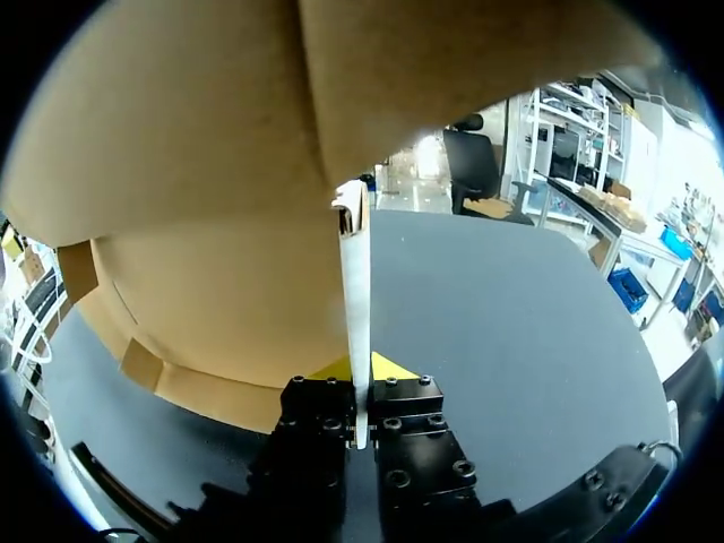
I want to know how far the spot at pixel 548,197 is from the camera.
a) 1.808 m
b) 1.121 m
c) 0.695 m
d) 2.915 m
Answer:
b
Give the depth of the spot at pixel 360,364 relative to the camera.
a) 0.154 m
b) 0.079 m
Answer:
b
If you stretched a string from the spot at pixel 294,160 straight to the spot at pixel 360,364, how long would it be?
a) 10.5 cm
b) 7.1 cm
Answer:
b
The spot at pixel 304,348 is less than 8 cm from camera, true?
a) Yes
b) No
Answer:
b
